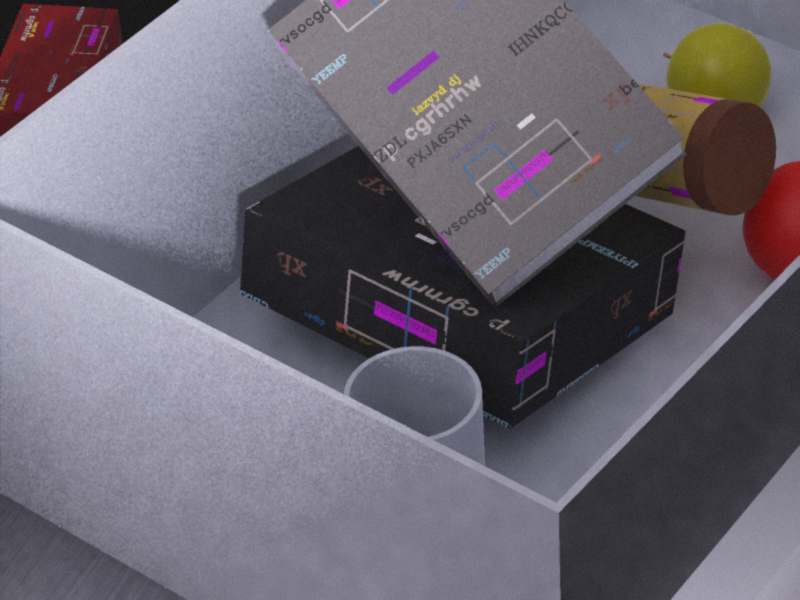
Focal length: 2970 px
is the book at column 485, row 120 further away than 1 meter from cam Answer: Yep.
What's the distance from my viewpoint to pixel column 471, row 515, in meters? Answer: 1.39 meters.
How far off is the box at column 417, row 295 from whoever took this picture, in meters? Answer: 1.65 meters.
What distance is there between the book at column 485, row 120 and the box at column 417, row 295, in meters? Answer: 0.10 meters.
